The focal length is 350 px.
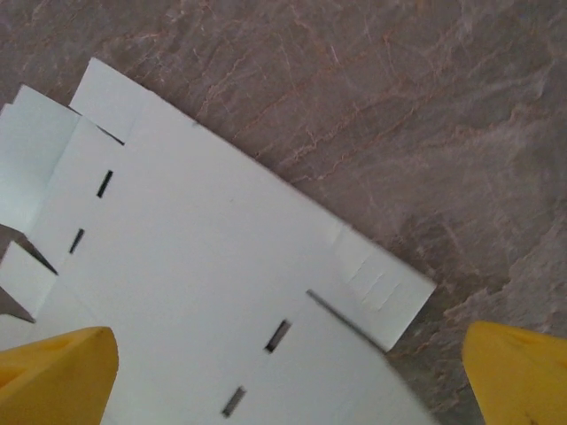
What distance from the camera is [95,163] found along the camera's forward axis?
0.755 feet

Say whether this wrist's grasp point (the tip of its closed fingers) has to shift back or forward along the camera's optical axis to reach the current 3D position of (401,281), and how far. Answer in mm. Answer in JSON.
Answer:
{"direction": "forward", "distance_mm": 64}

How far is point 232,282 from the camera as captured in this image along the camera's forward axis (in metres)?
0.19

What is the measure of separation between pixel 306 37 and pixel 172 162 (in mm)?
104

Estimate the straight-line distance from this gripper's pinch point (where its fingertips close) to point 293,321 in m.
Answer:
0.08

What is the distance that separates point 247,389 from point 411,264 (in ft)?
0.35

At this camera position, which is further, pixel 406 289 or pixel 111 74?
pixel 111 74

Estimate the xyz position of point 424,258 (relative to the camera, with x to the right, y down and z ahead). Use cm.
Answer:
(6.2, 2.2, 15.5)

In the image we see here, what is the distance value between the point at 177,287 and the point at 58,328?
0.329 feet

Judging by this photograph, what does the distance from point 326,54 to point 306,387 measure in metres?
0.17

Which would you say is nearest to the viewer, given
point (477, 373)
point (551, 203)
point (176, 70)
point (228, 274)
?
point (477, 373)

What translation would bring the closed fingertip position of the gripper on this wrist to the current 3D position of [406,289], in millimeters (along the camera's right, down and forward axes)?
(54, 1, 63)

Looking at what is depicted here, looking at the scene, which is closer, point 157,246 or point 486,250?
point 486,250

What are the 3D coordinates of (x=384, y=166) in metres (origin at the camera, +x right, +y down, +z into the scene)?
(0.046, -0.020, 0.164)

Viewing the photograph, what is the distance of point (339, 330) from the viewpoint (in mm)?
166

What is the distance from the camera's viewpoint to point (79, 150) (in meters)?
0.24

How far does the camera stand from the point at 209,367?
0.19m

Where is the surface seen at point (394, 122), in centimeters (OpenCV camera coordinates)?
(5.1, -4.1, 16.4)

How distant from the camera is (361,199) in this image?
0.17 meters

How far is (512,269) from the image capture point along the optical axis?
14.3 cm

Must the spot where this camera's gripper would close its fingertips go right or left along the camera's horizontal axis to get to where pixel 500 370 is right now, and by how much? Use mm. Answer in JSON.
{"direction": "right", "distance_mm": 49}

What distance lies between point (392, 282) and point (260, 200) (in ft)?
0.26

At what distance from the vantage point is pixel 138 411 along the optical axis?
203 millimetres

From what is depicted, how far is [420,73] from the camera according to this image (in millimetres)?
162

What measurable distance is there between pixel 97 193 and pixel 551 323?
0.26 m

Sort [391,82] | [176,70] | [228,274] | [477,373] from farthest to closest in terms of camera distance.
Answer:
[176,70], [228,274], [391,82], [477,373]

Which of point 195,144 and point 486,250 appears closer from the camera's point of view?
point 486,250
